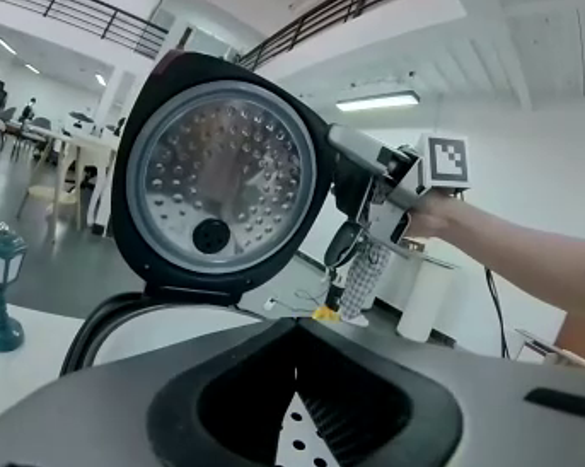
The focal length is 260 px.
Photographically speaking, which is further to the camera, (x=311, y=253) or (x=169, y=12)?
(x=169, y=12)

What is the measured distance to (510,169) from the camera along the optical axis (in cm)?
193.6

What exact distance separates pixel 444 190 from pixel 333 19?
146.31 inches

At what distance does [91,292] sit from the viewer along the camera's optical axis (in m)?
1.272

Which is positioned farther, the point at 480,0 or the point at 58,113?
the point at 58,113

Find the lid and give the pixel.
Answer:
(217, 193)

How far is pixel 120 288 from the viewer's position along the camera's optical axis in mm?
1444

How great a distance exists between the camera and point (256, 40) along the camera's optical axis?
5.890 meters

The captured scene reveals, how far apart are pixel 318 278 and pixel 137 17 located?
6.506m

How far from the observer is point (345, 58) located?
2.214m

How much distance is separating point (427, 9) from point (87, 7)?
649.7 centimetres

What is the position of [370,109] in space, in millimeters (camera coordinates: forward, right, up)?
(3357, 1150, 1766)

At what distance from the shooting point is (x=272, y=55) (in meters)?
3.795

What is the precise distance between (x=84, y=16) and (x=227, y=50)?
4140 mm

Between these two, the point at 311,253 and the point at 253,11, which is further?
the point at 253,11

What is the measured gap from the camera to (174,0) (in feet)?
15.260

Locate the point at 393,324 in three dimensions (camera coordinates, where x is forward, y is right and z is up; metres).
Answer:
(2.463, 0.991, -0.926)

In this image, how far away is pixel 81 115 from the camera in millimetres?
3677
